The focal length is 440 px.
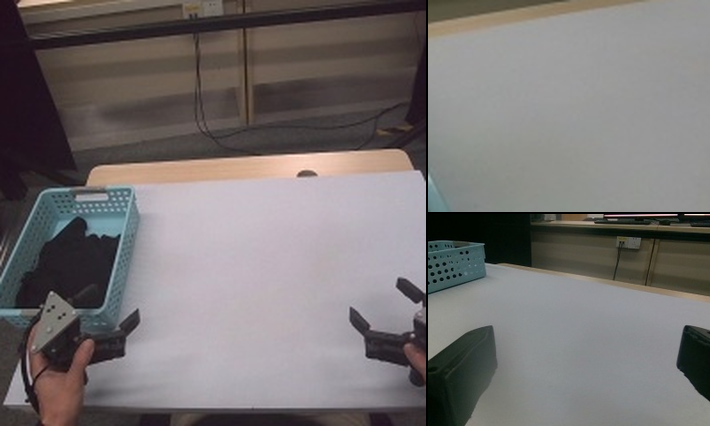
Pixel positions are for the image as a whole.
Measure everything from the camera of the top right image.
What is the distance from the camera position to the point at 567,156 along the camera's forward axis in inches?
11.05

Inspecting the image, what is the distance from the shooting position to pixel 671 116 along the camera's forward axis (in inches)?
13.02

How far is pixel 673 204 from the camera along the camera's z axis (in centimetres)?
24.7

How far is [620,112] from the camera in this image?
333 mm

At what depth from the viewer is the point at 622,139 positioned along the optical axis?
11.85 inches

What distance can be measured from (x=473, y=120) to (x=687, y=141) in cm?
15.1

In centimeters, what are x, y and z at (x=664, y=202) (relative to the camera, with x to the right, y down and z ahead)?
(5.4, 5.5, 24.8)

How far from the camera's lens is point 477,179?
0.256 metres

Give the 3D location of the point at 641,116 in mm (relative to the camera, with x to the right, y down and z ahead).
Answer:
(53, 9, 328)

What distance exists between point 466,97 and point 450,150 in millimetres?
71

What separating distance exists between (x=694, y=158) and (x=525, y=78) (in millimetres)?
158

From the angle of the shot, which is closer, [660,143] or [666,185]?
[666,185]

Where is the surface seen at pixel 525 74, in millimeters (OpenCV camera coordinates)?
(-39, -26, 377)

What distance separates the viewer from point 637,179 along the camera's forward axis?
265mm

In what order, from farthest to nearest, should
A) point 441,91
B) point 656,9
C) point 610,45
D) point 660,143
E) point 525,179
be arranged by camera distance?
point 656,9 > point 610,45 > point 441,91 > point 660,143 > point 525,179

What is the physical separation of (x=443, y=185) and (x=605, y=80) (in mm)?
178

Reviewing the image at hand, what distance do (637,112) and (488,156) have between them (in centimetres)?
12.1

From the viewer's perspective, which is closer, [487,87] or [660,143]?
[660,143]

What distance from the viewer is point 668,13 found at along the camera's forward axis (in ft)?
1.765

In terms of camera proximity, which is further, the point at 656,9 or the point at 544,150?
the point at 656,9

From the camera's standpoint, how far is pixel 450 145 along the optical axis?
0.285 metres

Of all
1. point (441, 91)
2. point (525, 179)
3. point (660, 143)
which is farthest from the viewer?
point (441, 91)

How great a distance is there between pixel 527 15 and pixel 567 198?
1.246 feet
